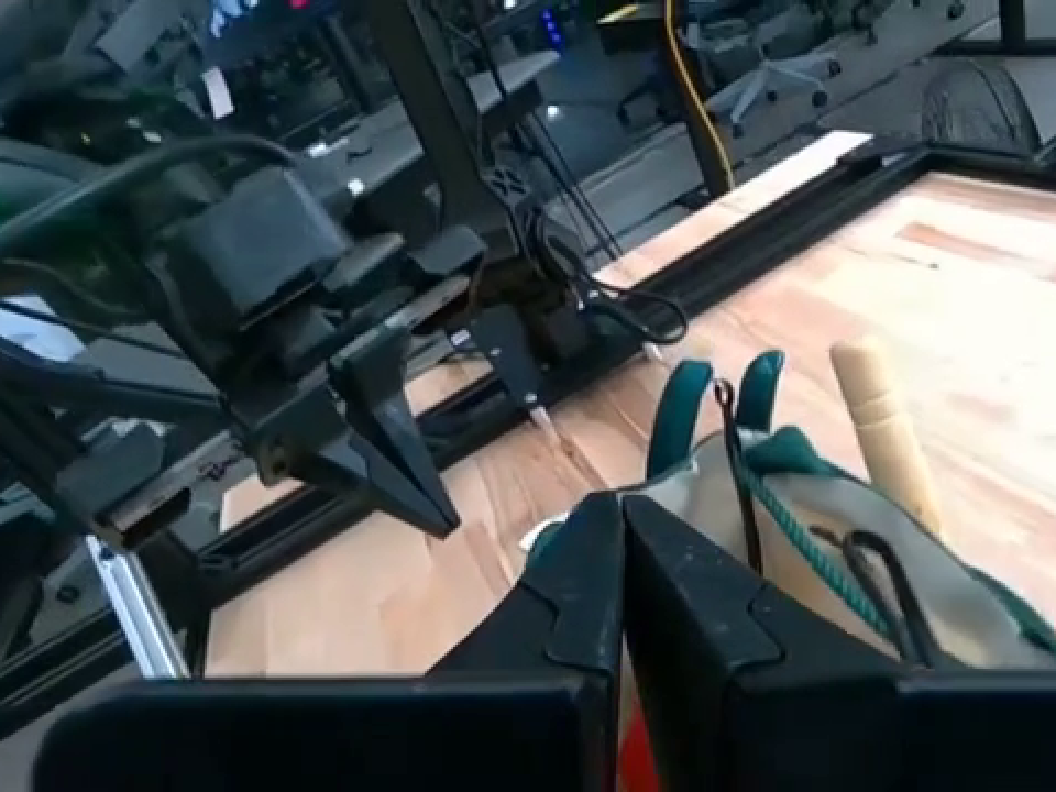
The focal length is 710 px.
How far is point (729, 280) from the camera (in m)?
0.62
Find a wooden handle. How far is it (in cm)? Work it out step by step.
Position in the image: (896, 469)
Opposite edges: (860, 449), (914, 431)
Size in the image = sqrt((914 - 860)**2 + (449 - 431)**2) = 57 px
True size ~ 1.7 cm
Distance = focal length * true size / size in the image = 710 * 1.7 / 57 = 21.2 cm
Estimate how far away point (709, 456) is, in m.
0.26
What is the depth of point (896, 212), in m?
0.61
